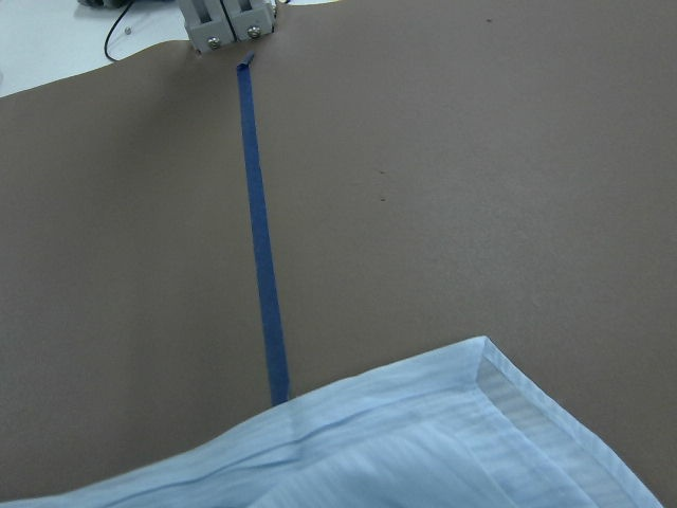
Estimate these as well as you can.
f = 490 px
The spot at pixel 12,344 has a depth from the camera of 278 millimetres.
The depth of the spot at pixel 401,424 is 213 millimetres.
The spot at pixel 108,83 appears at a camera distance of 403 millimetres.
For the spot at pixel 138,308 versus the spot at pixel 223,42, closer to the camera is the spot at pixel 138,308.
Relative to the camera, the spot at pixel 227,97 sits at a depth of 363 millimetres.
